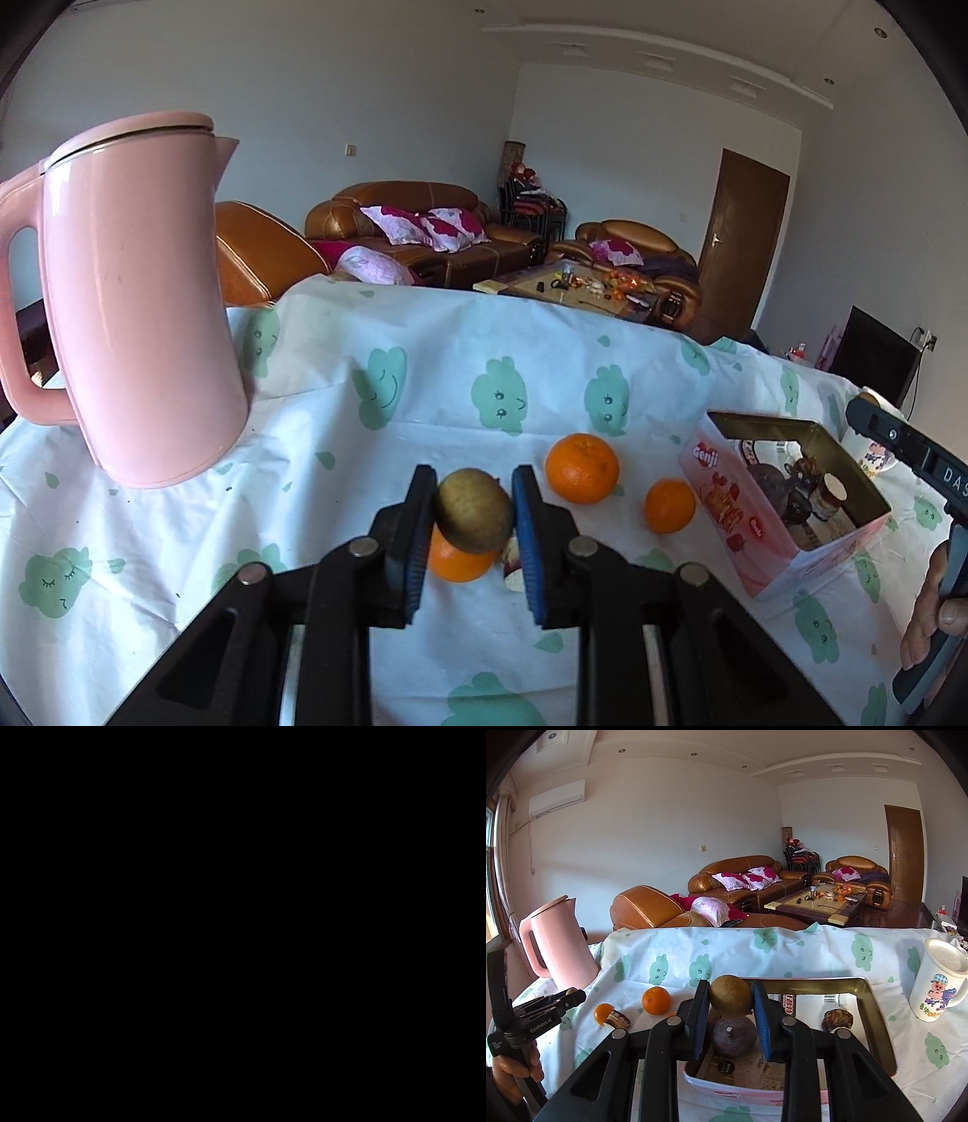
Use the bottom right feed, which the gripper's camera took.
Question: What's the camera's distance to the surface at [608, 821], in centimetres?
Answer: The depth is 162.7 centimetres.

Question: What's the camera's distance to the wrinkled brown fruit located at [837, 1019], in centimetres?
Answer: The depth is 17.4 centimetres.

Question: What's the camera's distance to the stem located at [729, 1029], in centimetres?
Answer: The depth is 15.7 centimetres.

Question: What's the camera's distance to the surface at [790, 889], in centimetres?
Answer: The depth is 282.8 centimetres.

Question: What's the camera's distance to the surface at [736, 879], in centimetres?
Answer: The depth is 241.1 centimetres.

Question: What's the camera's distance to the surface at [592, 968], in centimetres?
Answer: The depth is 36.7 centimetres.

